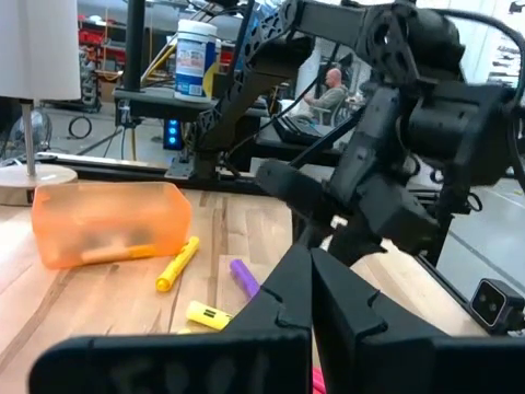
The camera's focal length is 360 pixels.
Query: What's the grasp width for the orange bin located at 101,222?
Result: 0.098 m or so.
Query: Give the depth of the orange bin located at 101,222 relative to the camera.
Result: Depth: 0.420 m.
